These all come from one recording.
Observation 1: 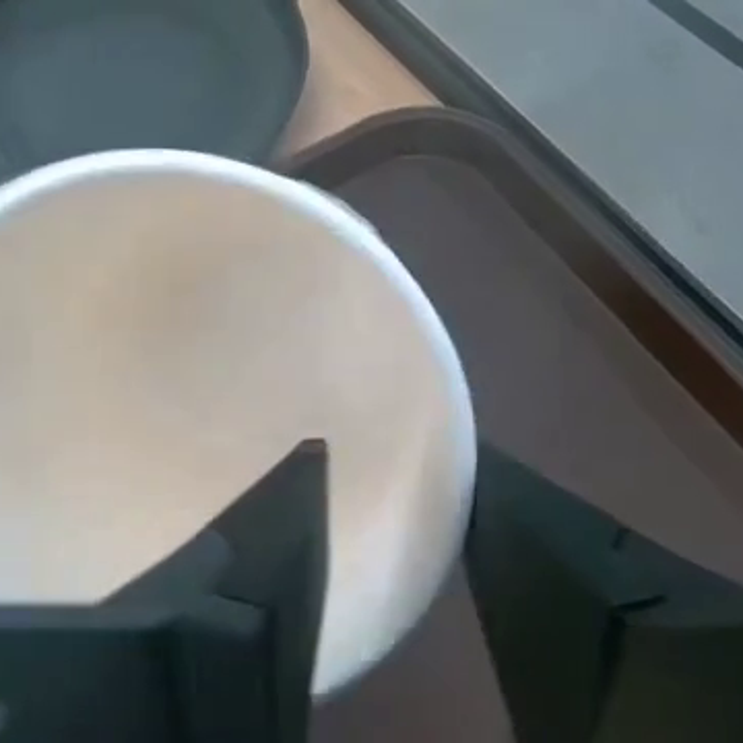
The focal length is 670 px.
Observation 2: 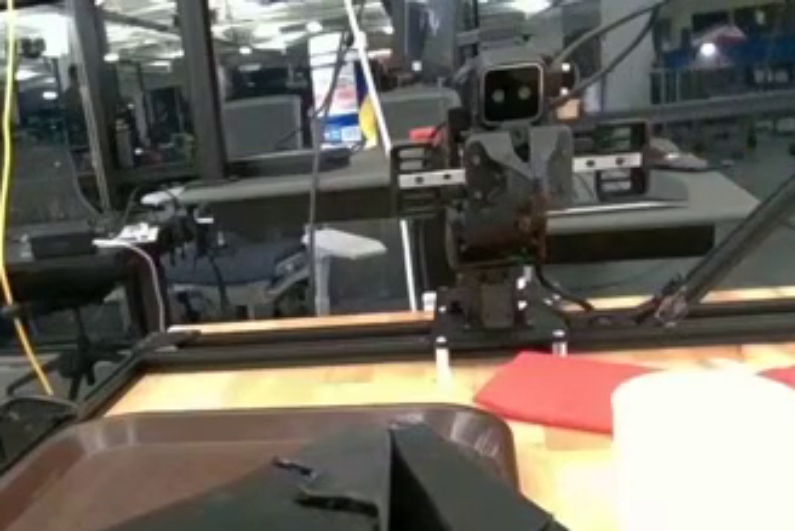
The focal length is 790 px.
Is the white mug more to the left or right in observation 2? right
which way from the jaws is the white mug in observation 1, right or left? left
